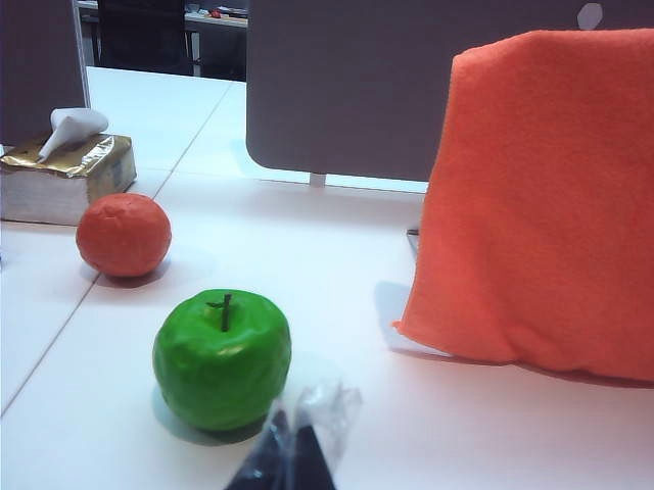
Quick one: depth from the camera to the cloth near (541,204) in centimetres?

31.0

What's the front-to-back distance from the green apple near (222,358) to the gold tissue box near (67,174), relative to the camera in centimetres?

21.2

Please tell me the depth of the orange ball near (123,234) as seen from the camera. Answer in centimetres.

37.2

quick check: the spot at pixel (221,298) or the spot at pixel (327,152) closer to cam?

spot at pixel (221,298)

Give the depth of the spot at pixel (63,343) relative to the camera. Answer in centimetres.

33.1

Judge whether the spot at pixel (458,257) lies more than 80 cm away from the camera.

No.

